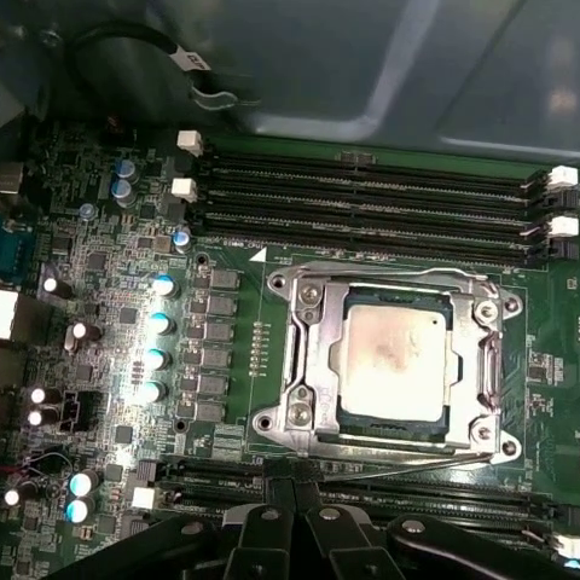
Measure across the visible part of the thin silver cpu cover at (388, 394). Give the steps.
True size: about 7.4 cm
Endpoints: (385, 463), (394, 272)
Apparent size = sqrt((394 - 385)^2 + (463 - 272)^2) = 191 px
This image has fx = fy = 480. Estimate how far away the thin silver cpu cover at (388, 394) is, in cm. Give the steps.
Distance from the camera = focal length * true size / apparent size = 480 * 7.4 / 191 = 18.6 cm
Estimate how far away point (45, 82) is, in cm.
16.5
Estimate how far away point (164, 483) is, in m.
0.171
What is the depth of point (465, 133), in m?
0.190
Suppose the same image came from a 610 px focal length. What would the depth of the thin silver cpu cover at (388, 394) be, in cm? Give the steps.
Distance from the camera = focal length * true size / apparent size = 610 * 7.4 / 191 = 23.6 cm
